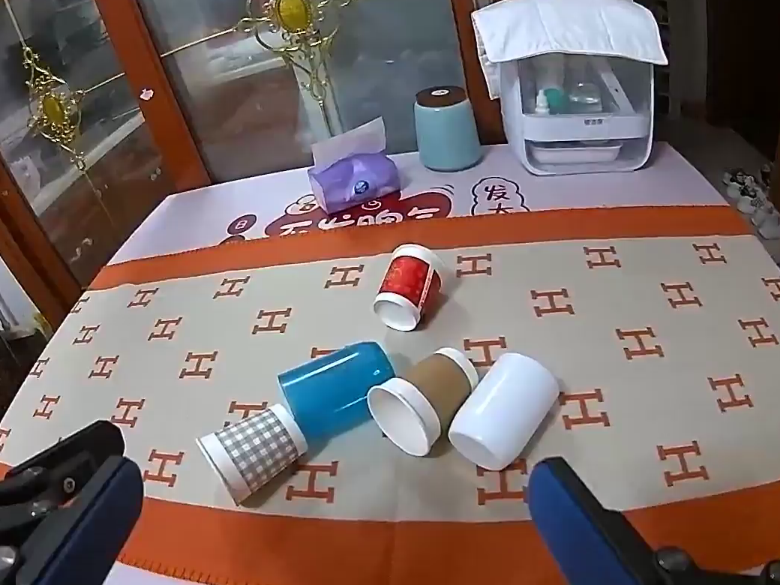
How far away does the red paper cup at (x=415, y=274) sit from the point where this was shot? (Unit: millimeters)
487 millimeters
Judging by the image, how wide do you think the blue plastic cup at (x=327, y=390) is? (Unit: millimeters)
71 millimeters
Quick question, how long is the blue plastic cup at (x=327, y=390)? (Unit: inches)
3.9 inches
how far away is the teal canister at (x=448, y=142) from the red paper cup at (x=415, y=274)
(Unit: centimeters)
35.8 centimeters
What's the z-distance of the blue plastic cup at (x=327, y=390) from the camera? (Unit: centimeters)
41.1 centimeters
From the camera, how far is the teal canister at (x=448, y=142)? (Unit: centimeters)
71.7 centimeters
